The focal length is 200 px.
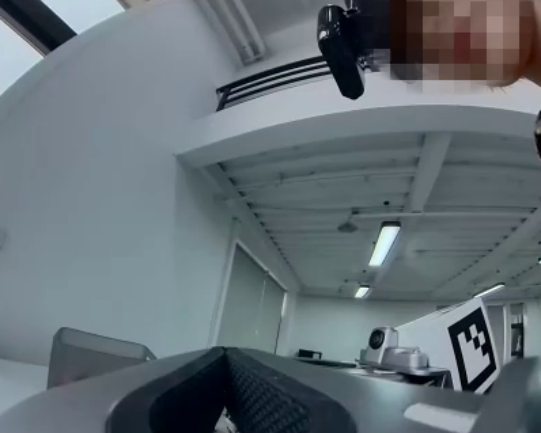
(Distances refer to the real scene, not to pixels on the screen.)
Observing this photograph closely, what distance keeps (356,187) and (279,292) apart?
3.366 m

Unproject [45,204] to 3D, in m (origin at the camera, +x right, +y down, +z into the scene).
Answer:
(-1.082, -0.117, 0.646)

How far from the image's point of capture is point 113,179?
3.468 feet

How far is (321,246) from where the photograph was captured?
11.216 ft

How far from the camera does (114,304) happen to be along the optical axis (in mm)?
939

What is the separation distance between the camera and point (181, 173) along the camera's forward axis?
1.698 m

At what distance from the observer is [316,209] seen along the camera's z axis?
102.93 inches

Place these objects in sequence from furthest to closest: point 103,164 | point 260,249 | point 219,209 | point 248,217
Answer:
point 260,249 > point 248,217 > point 219,209 > point 103,164

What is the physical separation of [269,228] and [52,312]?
2796 mm

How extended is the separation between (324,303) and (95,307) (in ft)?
16.602

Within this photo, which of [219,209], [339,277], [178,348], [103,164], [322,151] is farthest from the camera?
[339,277]

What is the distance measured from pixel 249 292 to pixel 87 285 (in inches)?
104.11

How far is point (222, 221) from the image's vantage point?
2312 mm

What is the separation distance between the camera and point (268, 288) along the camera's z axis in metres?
4.079

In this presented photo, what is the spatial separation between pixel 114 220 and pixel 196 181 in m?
0.964

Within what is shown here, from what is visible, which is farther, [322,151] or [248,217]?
[248,217]

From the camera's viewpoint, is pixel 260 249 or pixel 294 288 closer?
pixel 260 249

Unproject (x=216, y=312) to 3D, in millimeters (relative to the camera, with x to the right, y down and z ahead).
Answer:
(-554, 1040, 1989)

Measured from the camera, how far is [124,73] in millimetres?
1155

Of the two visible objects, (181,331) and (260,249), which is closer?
(181,331)

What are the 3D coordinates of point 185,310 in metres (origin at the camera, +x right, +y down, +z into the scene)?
(-0.728, 0.821, 1.560)

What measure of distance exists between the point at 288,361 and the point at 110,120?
158.9 cm

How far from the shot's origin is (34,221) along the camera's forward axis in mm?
583
